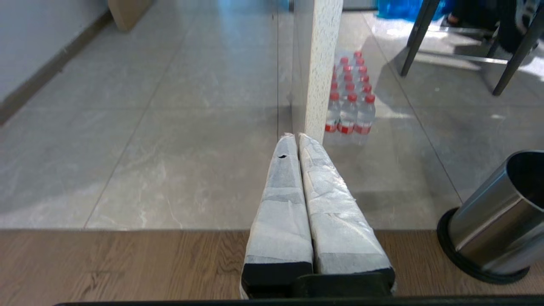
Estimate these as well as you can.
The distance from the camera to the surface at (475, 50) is 1602 millimeters.
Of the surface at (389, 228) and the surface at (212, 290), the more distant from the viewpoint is the surface at (389, 228).
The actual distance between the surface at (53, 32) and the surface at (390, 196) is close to 1867 millimeters.
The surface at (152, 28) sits 1903 millimeters from the camera.
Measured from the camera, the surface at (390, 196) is 932 millimeters away.
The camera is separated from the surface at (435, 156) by 1046 millimeters.
